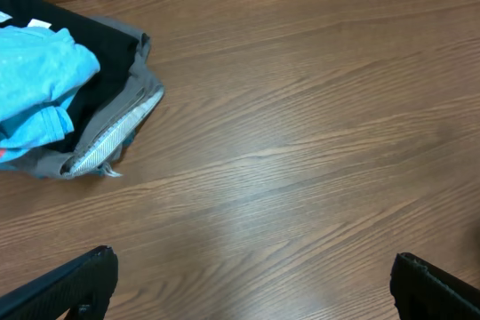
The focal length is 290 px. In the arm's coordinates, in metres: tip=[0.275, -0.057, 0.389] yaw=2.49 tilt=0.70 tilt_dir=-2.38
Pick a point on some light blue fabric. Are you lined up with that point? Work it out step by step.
Light blue fabric: at (33, 68)
Going straight down, the gripper lands at: (224, 235)
Gap right in the picture: about -0.238 m
Gap up in the picture: about 0.195 m
Picture right, in the arm's axes = (cos(yaw), sin(yaw)) = (cos(2.49), sin(2.49)) = (-0.795, 0.606)
Picture up, in the arm's axes = (-sin(yaw), cos(yaw)) = (-0.606, -0.795)
Move = gap right * picture right + gap up * picture up = -0.238 * (-0.795, 0.606) + 0.195 * (-0.606, -0.795) = (0.071, -0.299) m
Target = tip + move = (0.275, -0.057) + (0.071, -0.299) = (0.346, -0.356) m
Length of the move = sqrt(0.071^2 + (-0.299)^2) = 0.307 m
Lined up (within 0.02 m)? 0.307 >= 0.02, so no
